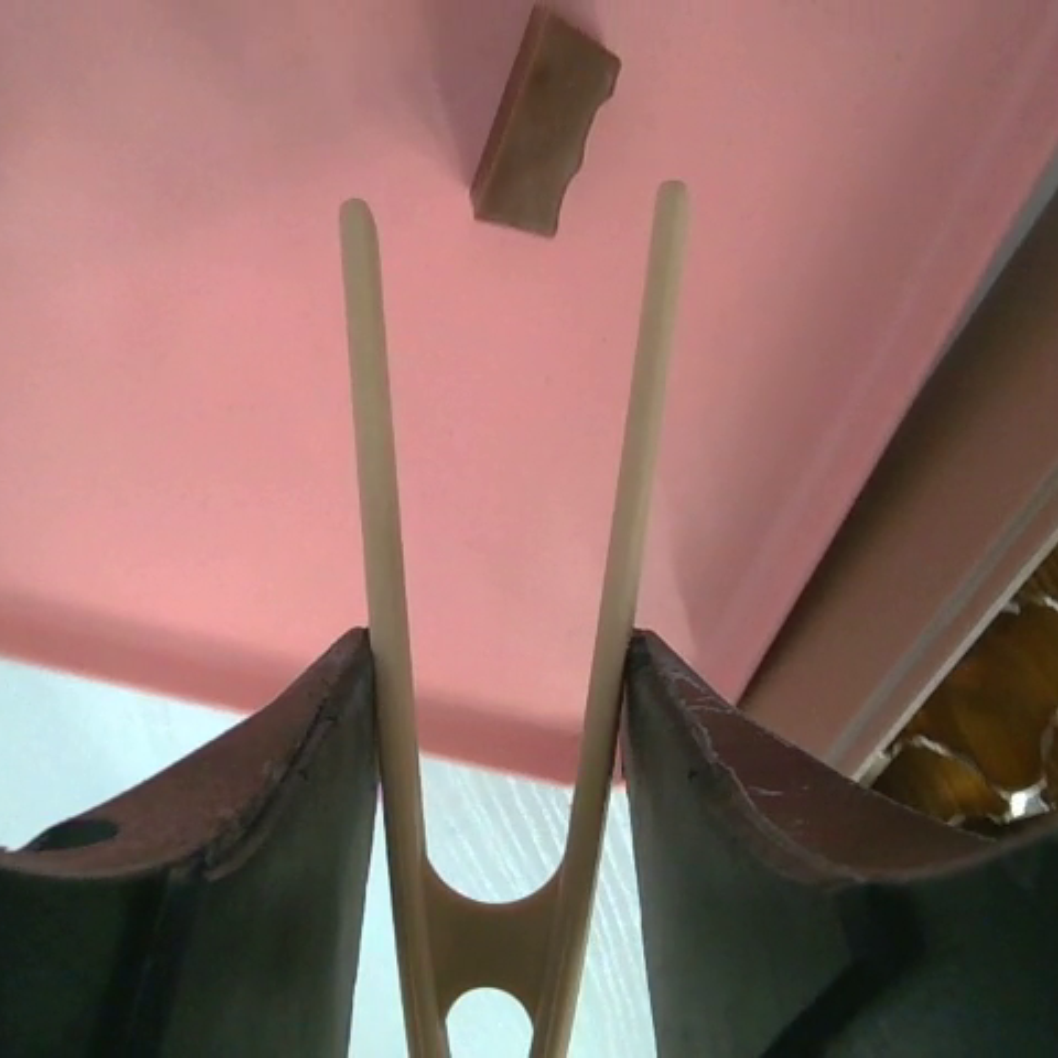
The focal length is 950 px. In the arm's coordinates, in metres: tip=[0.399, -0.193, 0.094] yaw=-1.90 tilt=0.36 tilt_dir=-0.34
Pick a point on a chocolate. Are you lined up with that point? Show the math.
Chocolate: pixel (563, 78)
Spot straight below the gripper: (503, 441)
Offset right in the image ≈ 0.012 m
Offset up in the image ≈ 0.077 m
Image right, in the arm's axes = (cos(yaw), sin(yaw)) = (cos(-1.90), sin(-1.90)) = (-0.323, -0.946)
Image up, in the arm's axes = (-sin(yaw), cos(yaw)) = (0.946, -0.323)
Move = offset right · image right + offset up · image up = 0.012 · (-0.323, -0.946) + 0.077 · (0.946, -0.323) = (0.069, -0.036) m
Goal = tip + move = (0.399, -0.193) + (0.069, -0.036) = (0.468, -0.229) m
Distance to move = √(0.069² + (-0.036)²) = 0.078 m
Lined up (within 0.02 m)? 0.078 ≥ 0.02, so no
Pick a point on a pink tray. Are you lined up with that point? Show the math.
Pink tray: pixel (82, 386)
Spot straight below the gripper: (503, 441)
Offset right in the image ≈ -0.092 m
Offset up in the image ≈ 0.014 m
Image right, in the arm's axes = (cos(yaw), sin(yaw)) = (cos(-1.90), sin(-1.90)) = (-0.323, -0.946)
Image up, in the arm's axes = (-sin(yaw), cos(yaw)) = (0.946, -0.323)
Move = offset right · image right + offset up · image up = -0.092 · (-0.323, -0.946) + 0.014 · (0.946, -0.323) = (0.043, 0.083) m
Goal = tip + move = (0.399, -0.193) + (0.043, 0.083) = (0.442, -0.110) m
Distance to move = √(0.043² + 0.083²) = 0.093 m
Lined up (within 0.02 m)? 0.093 ≥ 0.02, so no
